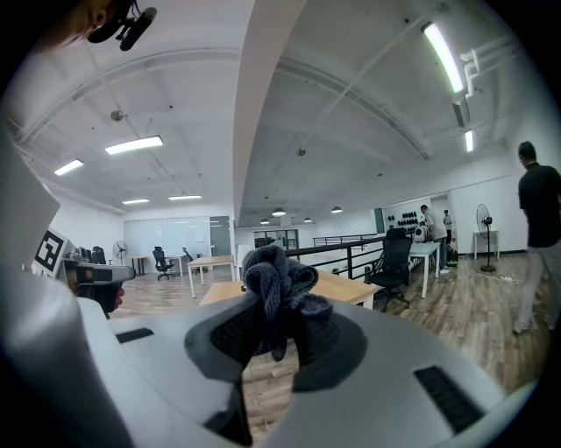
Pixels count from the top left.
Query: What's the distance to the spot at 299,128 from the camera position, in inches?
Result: That's 96.0 inches.
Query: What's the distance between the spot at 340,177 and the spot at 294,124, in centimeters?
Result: I get 302.3 centimeters.
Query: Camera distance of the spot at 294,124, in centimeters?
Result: About 234.1 centimeters from the camera.
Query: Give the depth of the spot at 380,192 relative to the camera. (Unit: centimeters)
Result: Depth: 450.0 centimeters.
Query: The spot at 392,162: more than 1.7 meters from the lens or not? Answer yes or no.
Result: yes
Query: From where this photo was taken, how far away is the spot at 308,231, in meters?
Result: The camera is 7.256 meters from the spot at 308,231.
